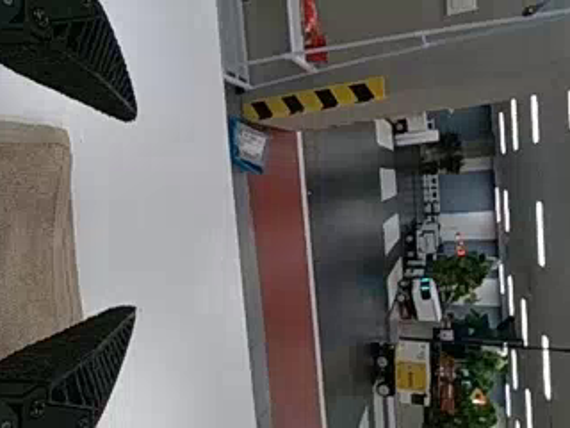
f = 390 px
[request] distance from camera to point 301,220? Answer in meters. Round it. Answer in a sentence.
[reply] The z-distance from the camera to point 301,220 is 3.1 m.
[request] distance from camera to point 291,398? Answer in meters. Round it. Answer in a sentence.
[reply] The z-distance from the camera to point 291,398 is 2.8 m.
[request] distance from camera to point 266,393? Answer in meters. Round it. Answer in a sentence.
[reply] The z-distance from the camera to point 266,393 is 2.5 m.
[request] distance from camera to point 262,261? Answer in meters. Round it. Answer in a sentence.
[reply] The z-distance from the camera to point 262,261 is 2.5 m.
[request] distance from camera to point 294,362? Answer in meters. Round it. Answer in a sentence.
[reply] The z-distance from the camera to point 294,362 is 2.9 m.
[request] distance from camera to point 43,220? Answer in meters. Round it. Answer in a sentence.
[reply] The z-distance from the camera to point 43,220 is 0.3 m.
